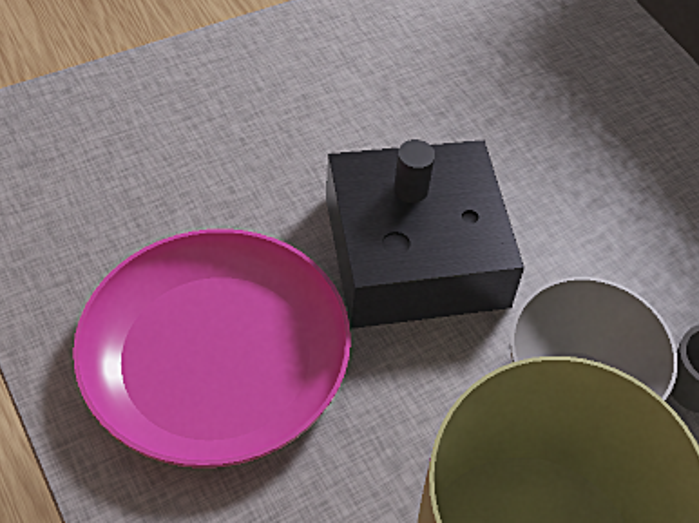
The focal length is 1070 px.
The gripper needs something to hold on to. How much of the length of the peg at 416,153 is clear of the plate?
1.7 inches

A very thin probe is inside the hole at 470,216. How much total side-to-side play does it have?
0.5 inches

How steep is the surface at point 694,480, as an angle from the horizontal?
89°

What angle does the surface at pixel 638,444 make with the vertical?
1°

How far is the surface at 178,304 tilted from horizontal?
0°

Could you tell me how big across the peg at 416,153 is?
1.1 inches

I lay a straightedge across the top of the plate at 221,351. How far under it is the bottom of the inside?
1.0 inches

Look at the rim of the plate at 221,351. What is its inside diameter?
7.2 inches

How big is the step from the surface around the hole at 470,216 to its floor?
0.2 inches

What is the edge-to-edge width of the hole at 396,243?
0.8 inches

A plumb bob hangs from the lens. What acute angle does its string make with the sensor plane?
56°

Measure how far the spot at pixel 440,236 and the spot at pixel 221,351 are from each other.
7.1 inches

